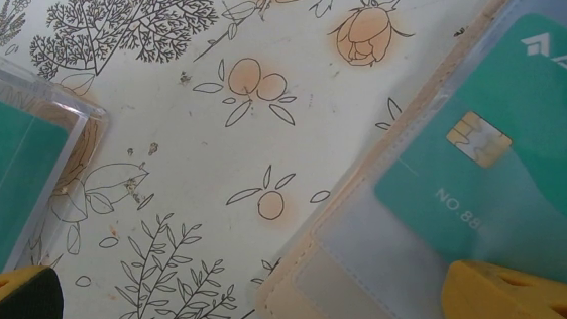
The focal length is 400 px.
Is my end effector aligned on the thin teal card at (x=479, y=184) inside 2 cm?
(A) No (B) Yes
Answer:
A
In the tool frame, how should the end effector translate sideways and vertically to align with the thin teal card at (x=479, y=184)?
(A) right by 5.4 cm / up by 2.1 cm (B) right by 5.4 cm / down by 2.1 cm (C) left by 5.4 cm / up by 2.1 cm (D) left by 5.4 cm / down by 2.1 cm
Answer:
A
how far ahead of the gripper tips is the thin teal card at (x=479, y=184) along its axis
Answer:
1.1 cm.
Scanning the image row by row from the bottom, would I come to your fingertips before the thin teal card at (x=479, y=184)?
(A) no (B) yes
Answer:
B
